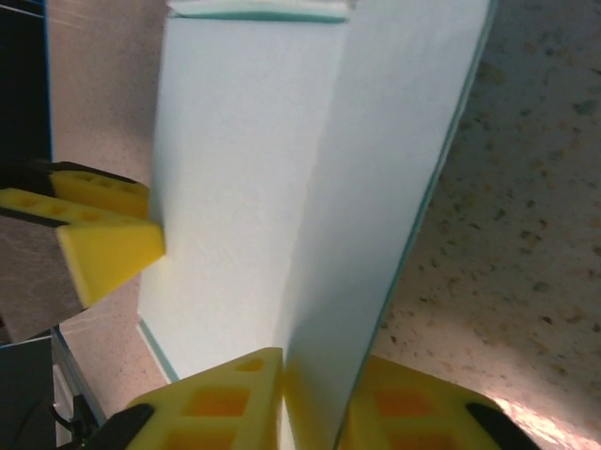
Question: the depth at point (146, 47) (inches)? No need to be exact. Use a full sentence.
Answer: From the lens, point (146, 47) is about 10 inches away.

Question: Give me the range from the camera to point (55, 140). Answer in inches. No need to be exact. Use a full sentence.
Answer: The camera's distance to point (55, 140) comes out to 21 inches.

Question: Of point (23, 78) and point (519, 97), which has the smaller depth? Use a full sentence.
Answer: Between point (23, 78) and point (519, 97), the lens is nearest to point (519, 97).

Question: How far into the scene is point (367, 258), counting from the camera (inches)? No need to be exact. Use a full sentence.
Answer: The depth at point (367, 258) is 3 inches.

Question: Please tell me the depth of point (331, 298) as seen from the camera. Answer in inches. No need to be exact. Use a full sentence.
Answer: As far as I can tell, point (331, 298) is 3 inches from the camera.

